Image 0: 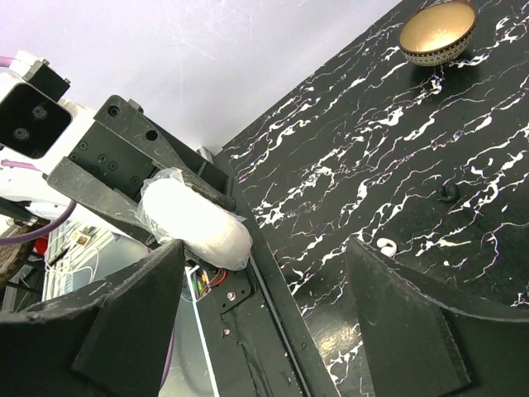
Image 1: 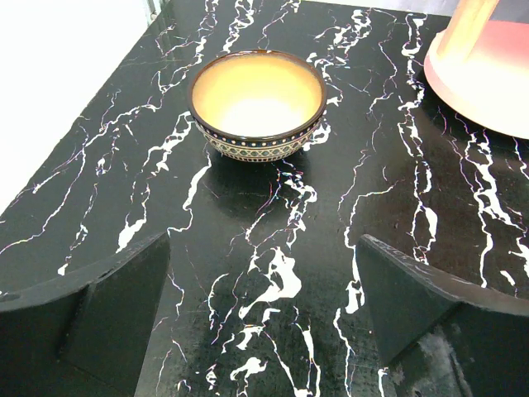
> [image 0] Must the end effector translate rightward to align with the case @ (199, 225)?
nope
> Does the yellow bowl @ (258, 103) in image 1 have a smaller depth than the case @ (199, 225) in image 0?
nope
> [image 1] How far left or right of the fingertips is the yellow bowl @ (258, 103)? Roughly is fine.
6 mm left
